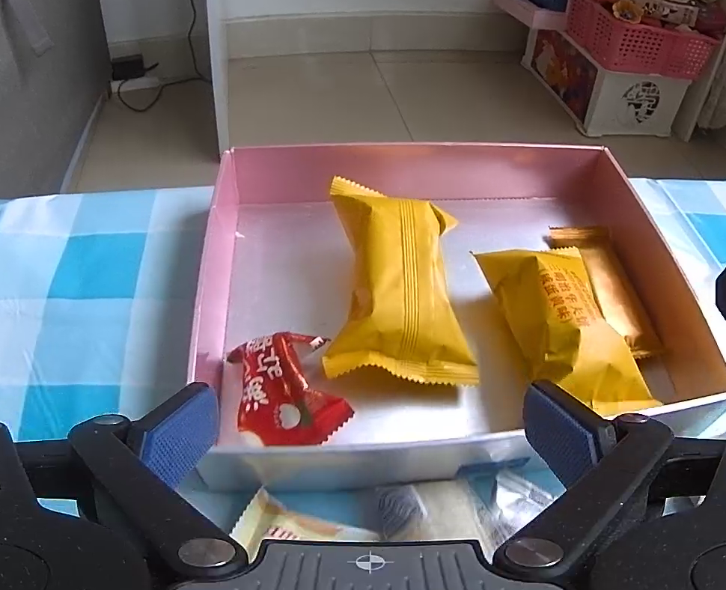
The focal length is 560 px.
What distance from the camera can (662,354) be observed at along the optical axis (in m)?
0.283

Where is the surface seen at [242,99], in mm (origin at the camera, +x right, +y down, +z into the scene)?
(-235, -376, 1024)

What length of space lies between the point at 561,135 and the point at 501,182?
0.773 m

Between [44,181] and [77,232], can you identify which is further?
[44,181]

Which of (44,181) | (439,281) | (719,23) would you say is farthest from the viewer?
(719,23)

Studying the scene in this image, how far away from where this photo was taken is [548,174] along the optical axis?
1.159 feet

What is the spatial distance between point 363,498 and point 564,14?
107.1 centimetres

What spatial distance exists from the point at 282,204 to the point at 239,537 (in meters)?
0.215

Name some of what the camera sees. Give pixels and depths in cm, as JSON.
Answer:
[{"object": "red candy", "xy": [282, 389], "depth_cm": 23.4}, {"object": "pink box", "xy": [215, 247], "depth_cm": 28.3}, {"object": "printed yellow pack", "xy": [559, 329], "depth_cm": 24.0}, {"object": "plain yellow pack", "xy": [402, 292], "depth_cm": 26.0}, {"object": "gold bar", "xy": [611, 292], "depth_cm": 30.2}]

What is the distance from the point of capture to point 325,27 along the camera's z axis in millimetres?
1128

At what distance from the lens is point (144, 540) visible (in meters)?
0.066

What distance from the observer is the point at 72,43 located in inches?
29.52

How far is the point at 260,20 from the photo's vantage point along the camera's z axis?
1.086m

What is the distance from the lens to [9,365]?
25.8 centimetres

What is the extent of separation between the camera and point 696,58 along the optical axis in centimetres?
87.6

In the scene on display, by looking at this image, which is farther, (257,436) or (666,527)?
(257,436)

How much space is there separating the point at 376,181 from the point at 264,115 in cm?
71.9

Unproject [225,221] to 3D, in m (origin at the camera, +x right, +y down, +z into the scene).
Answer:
(-0.079, -0.041, 0.312)
